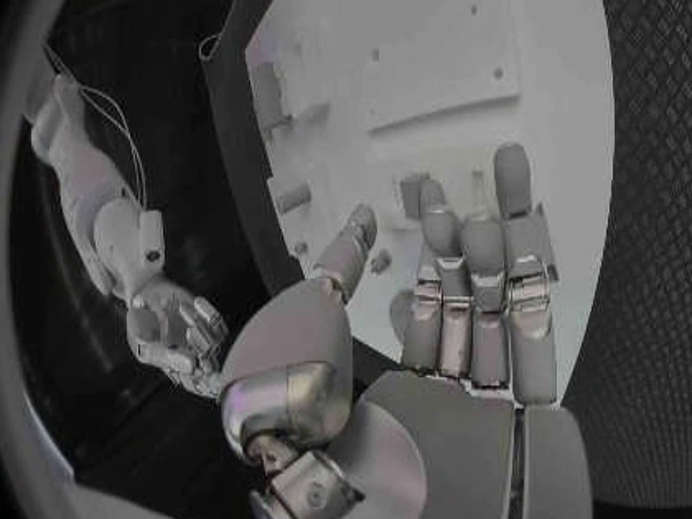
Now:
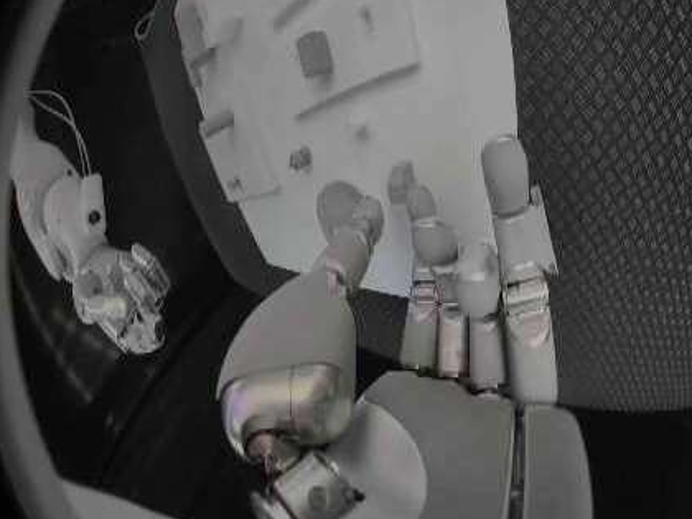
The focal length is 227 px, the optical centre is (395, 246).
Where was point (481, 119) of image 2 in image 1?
[560, 292]
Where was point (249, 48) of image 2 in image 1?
[334, 137]
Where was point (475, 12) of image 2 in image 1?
[577, 204]
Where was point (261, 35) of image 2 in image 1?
[350, 131]
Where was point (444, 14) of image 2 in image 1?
[549, 197]
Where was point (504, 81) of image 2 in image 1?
[587, 269]
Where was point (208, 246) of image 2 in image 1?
[249, 258]
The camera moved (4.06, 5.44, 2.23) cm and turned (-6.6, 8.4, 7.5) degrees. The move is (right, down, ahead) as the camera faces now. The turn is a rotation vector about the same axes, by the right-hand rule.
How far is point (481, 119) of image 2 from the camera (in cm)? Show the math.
Same point in image 1: (560, 292)
Lens distortion: too large to triangulate
Depth by eye: about 11.7 cm
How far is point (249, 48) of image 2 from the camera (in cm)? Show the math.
Same point in image 1: (334, 137)
Lens distortion: too large to triangulate
Depth by eye: about 15.3 cm
